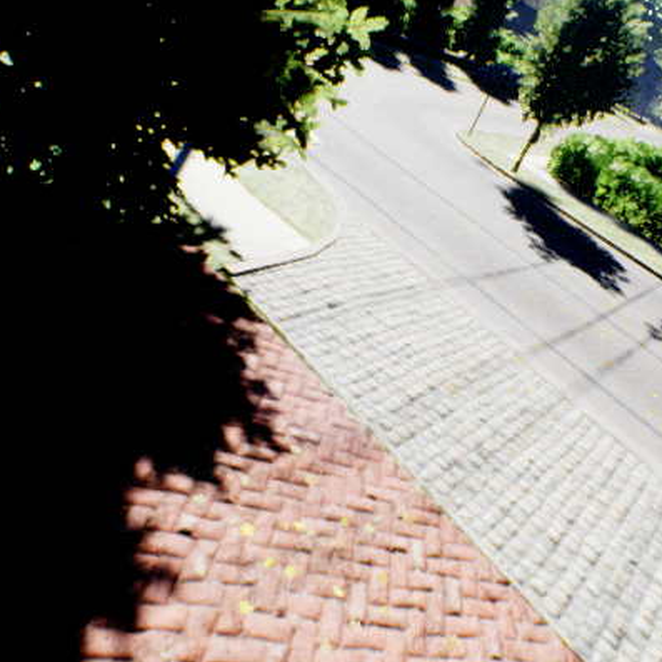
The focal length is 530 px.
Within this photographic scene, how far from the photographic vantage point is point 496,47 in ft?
123

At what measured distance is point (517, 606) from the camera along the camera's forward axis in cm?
469

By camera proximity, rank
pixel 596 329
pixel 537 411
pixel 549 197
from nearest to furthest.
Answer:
pixel 537 411 → pixel 596 329 → pixel 549 197

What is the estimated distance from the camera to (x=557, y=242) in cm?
1315

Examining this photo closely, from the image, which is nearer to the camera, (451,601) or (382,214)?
(451,601)

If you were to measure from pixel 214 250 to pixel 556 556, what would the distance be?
5.41 metres

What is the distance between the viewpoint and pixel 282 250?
785 cm

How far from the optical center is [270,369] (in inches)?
232

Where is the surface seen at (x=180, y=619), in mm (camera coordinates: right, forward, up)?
(-866, 3489, -1704)

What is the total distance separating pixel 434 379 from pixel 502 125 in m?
21.7

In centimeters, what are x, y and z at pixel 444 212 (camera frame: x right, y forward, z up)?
(262, 1179, 274)

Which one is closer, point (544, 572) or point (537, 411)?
point (544, 572)

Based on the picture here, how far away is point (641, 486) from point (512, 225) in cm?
793

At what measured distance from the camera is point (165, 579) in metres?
3.65

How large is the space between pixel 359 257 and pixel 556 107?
1090 cm

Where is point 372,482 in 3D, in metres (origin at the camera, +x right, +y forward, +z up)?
(0.42, 5.15, -1.41)

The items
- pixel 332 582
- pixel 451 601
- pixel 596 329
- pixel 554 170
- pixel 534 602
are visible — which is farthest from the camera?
pixel 554 170

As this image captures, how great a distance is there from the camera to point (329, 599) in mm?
3998

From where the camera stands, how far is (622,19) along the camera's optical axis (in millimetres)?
14327

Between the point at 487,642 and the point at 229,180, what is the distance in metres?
7.46

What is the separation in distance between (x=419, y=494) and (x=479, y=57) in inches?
1595

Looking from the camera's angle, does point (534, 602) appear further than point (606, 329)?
No

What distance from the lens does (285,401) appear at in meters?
5.57
